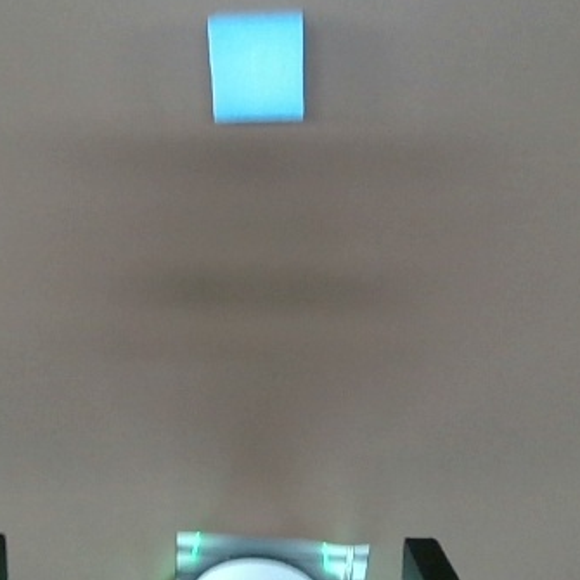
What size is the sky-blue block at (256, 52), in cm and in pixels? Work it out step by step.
Physical span ≈ 7.2 cm
Endpoints: (256, 12), (256, 122)
Span in the image = 122 - 12 = 110 px
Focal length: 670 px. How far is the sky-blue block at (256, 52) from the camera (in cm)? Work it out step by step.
Depth = focal length × physical span / span in the image = 670 × 7.2 / 110 = 43.9 cm
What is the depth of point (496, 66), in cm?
45.8
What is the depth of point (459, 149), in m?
0.484
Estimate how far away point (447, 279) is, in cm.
52.8
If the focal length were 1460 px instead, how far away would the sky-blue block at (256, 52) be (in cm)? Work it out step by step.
Depth = focal length × physical span / span in the image = 1460 × 7.2 / 110 = 95.6 cm
